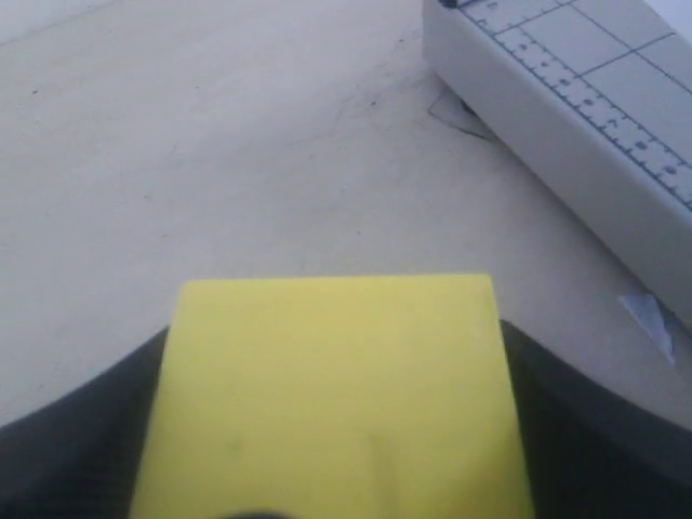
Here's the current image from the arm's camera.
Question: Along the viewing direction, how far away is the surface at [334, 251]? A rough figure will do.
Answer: 8 inches

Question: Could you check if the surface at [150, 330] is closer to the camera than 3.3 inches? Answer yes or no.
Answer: no

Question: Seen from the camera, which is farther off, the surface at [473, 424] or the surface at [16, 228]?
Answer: the surface at [16, 228]

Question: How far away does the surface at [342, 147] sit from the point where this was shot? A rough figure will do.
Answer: 9 inches

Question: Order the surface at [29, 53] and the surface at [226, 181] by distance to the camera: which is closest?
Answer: the surface at [226, 181]

